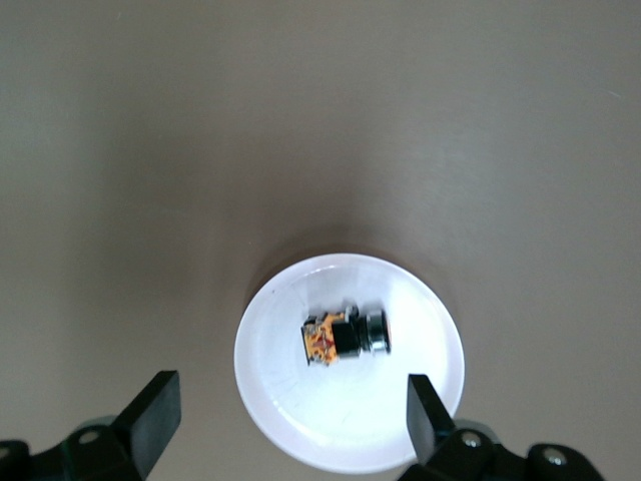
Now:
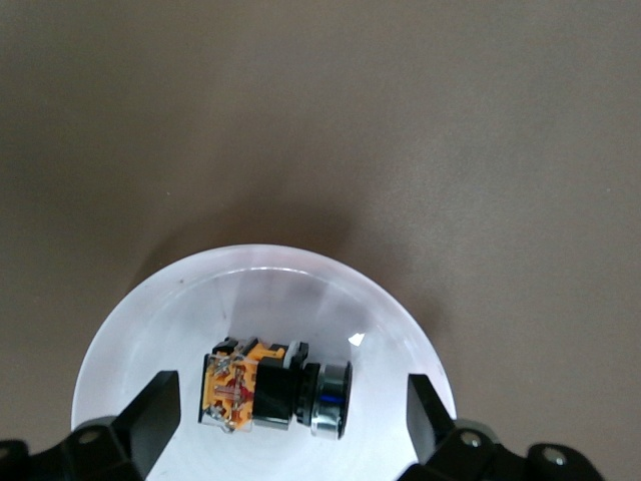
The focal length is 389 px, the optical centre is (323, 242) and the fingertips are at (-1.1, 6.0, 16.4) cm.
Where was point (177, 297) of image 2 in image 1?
[273, 301]
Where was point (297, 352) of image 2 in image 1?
[351, 312]
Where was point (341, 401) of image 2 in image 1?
[383, 331]
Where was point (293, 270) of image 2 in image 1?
[336, 265]
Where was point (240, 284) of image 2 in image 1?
[307, 282]
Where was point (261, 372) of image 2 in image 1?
[334, 329]
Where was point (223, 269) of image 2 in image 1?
[295, 277]
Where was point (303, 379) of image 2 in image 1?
[359, 326]
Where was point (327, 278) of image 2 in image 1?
[357, 265]
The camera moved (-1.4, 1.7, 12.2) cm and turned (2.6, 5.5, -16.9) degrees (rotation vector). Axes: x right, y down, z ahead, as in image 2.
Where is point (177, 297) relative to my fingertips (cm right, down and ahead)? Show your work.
In image 1: (273, 301)
Lens distortion: small
Corrected for the turn = (273, 301) rotated by (-2.6, -5.5, 16.9) degrees = (216, 297)
Shift in x = 216 − 177 = 39 px
Pixels from centre = 216 − 323 = -107 px
Depth = (focal length × move right − pixels from centre × move ahead) ÷ shift = (389 × (-1.4) − (-107) × 12.2) ÷ 39 = (-544.6 − (-1305.4)) ÷ 39 = 760.8 ÷ 39 = 19.5 cm
Right of the camera = (x − centre x) × depth ÷ focal length = (177 − 323) × 19.5 ÷ 389 = -7.3 cm
Down from the camera = (y − centre y) × depth ÷ focal length = (297 − 242) × 19.5 ÷ 389 = 2.8 cm
From the fingertips = (right, down, depth) − fingertips = (-7.3, 2.8, 19.5) − (-1.1, 6.0, 16.4) = (-6.2, -3.2, 3.1) cm
Between the fingers? no
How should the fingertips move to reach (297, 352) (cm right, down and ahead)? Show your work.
In image 1: (351, 312)
Lens distortion: small
Corrected for the turn = (351, 312) rotated by (-2.6, -5.5, 16.9) degrees = (290, 330)
Shift in y = 330 − 352 = -22 px
Pixels from centre = 330 − 242 = 88 px
Depth = (focal length × move down − pixels from centre × move ahead) ÷ shift = (389 × 1.7 − 88 × 12.2) ÷ (-22) = (661.3 − 1073.6) ÷ (-22) = -412.3 ÷ (-22) = 18.7 cm
Right of the camera = (x − centre x) × depth ÷ focal length = (297 − 323) × 18.7 ÷ 389 = -1.2 cm
Down from the camera = (y − centre y) × depth ÷ focal length = (352 − 242) × 18.7 ÷ 389 = 5.3 cm
From the fingertips = (right, down, depth) − fingertips = (-1.2, 5.3, 18.7) − (-1.1, 6.0, 16.4) = (-0.1, -0.7, 2.3) cm
Between the fingers? no
